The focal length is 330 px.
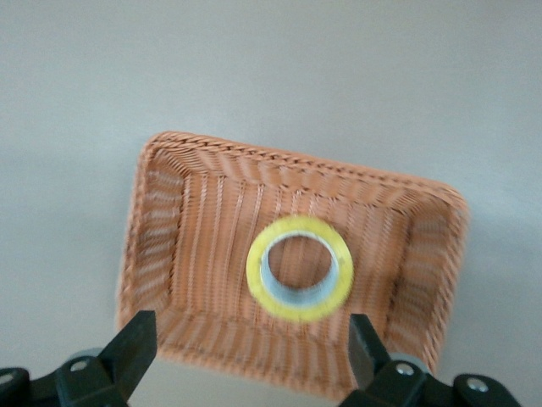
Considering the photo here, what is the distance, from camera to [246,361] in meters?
0.367

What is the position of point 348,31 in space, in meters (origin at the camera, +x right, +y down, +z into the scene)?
(0.088, -0.205, 0.382)

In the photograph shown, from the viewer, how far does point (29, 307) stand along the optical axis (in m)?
0.439

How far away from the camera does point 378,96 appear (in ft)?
1.260

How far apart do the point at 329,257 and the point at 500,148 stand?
0.235 m

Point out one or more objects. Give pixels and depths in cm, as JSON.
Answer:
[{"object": "tape", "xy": [299, 268], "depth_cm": 40.5}, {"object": "basket", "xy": [168, 253], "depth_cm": 40.2}]

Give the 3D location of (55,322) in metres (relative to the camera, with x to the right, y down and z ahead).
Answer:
(-0.293, 0.155, 0.437)

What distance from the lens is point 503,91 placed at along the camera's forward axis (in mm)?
373

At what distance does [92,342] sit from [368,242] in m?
0.384

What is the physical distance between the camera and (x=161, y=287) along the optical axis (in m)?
0.401

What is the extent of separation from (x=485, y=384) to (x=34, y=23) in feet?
1.830

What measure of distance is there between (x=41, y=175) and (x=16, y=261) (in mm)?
123

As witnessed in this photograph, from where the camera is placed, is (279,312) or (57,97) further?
(57,97)

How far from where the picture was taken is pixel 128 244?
1.155ft

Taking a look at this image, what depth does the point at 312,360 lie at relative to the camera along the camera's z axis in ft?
1.245

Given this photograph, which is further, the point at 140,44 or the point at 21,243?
the point at 21,243

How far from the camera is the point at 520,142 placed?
1.230 ft
